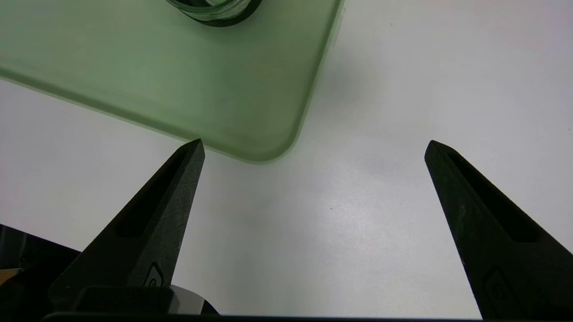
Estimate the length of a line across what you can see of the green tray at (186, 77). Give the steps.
True size ≈ 26.5 cm
Edges: (12, 81), (314, 81)
Size in pixels = 314 - 12 = 302 px
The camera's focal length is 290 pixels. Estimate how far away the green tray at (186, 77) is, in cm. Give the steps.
Distance from the camera = focal length * true size / size in pixels = 290 * 26.5 / 302 = 25.4 cm
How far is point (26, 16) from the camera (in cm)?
24.5
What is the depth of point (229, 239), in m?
0.269
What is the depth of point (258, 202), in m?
0.261
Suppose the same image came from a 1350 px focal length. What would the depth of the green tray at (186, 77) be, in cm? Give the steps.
Distance from the camera = focal length * true size / size in pixels = 1350 * 26.5 / 302 = 118.5 cm
